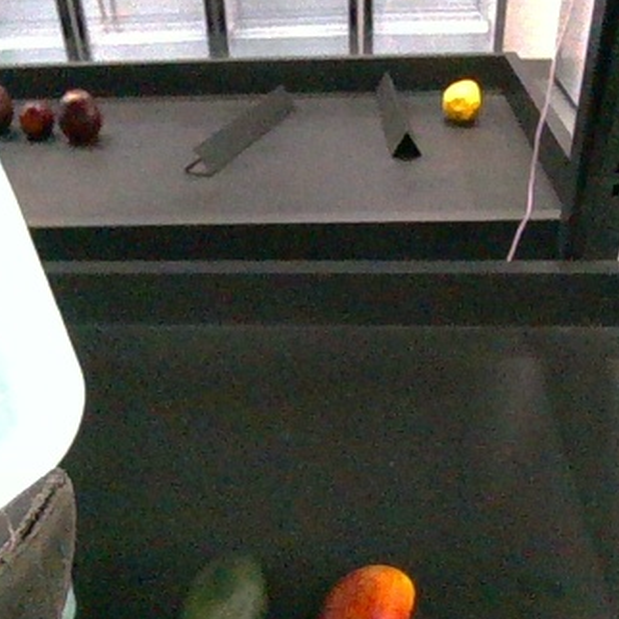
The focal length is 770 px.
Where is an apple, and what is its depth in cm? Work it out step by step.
Position in the image: (79, 112)
Opposite edges: (80, 91), (80, 145)
Apparent size = 145 - 91 = 54 px
Real size ≈ 9.2 cm
Depth = focal length × real size / apparent size = 770 × 9.2 / 54 = 131.2 cm
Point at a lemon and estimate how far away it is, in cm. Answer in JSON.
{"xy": [464, 100], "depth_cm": 135.1}
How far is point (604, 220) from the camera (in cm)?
82.4
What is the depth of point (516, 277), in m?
0.823
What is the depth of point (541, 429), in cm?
70.7
